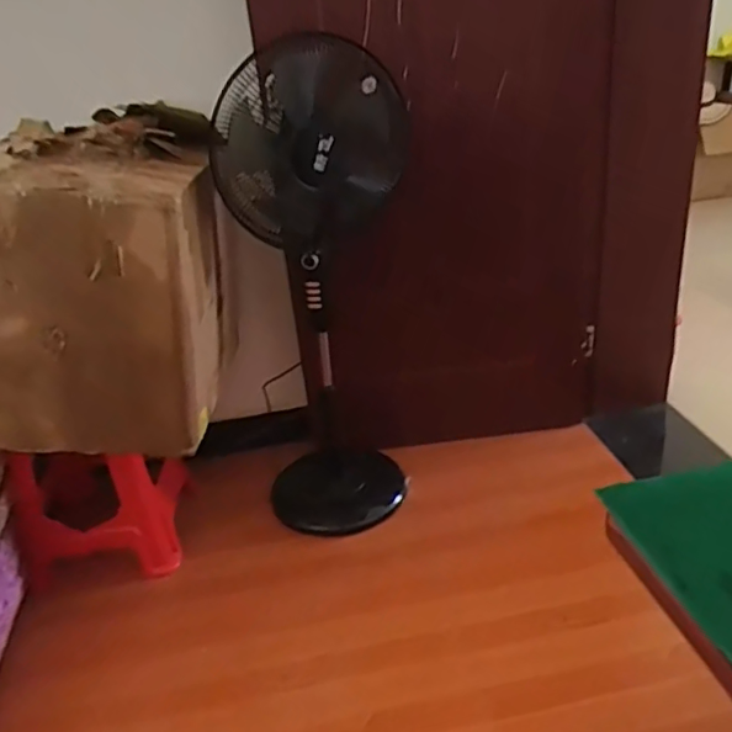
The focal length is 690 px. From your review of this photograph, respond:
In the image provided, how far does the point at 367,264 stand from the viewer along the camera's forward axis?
1514 mm

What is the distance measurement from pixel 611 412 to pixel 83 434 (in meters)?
1.403

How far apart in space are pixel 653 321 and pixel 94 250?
4.810 feet

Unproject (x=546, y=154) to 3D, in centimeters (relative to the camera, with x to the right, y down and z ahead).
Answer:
(43.3, -50.6, 165.1)

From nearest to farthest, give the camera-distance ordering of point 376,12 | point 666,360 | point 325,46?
point 325,46, point 376,12, point 666,360

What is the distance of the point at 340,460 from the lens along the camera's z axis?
5.935ft

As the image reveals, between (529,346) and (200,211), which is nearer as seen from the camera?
(200,211)

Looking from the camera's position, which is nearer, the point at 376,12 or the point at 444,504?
the point at 376,12

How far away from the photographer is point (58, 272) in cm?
115.0

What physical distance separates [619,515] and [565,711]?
780mm

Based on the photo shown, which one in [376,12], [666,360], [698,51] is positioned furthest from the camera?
[666,360]

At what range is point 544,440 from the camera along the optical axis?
6.121 feet

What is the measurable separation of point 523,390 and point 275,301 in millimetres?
733

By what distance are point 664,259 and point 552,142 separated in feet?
1.567

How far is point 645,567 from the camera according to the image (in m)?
0.539

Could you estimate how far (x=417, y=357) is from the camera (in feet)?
5.773

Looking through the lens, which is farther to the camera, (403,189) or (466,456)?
(466,456)

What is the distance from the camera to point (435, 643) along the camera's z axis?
1323 mm

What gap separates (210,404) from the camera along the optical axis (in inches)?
55.34

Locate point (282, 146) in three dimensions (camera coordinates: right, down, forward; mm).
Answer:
(-155, -409, 1282)

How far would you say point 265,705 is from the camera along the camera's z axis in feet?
4.169

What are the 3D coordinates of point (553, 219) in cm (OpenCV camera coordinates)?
(46.8, -36.4, 171.6)

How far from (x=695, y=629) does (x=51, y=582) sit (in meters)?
1.475
